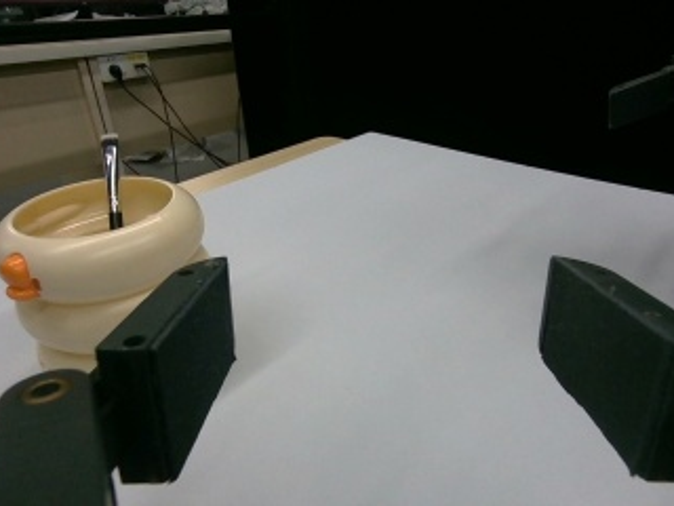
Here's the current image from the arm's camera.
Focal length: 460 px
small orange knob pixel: column 15, row 277
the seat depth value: no seat in this image
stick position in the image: column 112, row 184
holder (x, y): column 85, row 262
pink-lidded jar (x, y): not in the image
